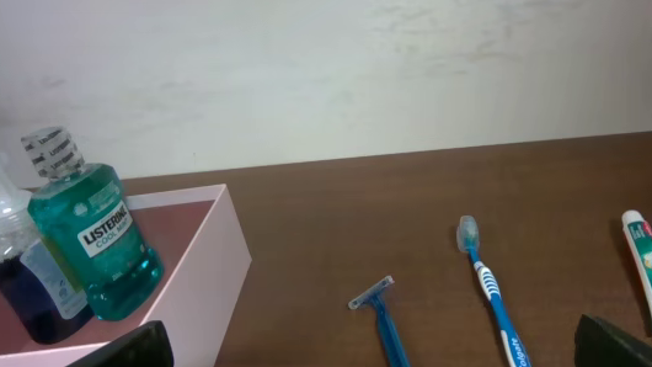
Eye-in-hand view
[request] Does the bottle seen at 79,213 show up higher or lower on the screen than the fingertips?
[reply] Higher.
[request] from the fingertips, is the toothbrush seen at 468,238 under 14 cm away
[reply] No.
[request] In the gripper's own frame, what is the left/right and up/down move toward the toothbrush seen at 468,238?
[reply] 10.1 cm to the right, 12.6 cm down.
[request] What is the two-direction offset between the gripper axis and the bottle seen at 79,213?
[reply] 23.3 cm to the left, 7.7 cm down.
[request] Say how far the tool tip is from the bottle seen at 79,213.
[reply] 32.6 cm.
